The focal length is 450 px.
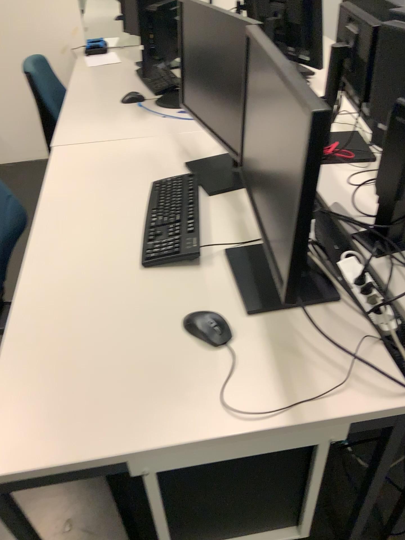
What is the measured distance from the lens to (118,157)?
174 cm

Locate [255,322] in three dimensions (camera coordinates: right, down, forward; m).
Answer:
(0.12, 0.12, 1.00)

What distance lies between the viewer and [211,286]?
3.64 ft

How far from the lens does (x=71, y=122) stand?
2109 millimetres

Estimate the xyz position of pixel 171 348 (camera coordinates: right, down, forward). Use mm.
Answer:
(-67, 167, 959)

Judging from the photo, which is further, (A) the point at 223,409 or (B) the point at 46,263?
(B) the point at 46,263

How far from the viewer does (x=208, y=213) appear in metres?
1.38

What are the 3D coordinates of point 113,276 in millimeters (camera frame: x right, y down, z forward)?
(-229, 16, 1161)

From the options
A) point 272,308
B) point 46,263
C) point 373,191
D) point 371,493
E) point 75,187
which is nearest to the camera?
point 272,308

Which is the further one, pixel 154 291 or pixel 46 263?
pixel 46 263

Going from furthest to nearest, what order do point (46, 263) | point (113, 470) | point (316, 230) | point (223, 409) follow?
1. point (316, 230)
2. point (46, 263)
3. point (113, 470)
4. point (223, 409)

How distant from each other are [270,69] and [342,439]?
733 mm

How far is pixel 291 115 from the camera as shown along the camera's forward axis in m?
0.67

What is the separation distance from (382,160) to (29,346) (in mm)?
1006

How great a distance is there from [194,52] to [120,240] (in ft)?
2.40

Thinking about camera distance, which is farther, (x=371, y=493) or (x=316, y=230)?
(x=316, y=230)

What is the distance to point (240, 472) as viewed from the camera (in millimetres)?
1017

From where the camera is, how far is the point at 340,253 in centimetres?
118

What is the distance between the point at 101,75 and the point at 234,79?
182 cm

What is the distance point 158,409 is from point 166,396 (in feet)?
0.10

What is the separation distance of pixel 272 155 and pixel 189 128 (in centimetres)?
127

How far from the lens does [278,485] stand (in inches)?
42.3

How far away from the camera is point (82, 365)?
93 centimetres
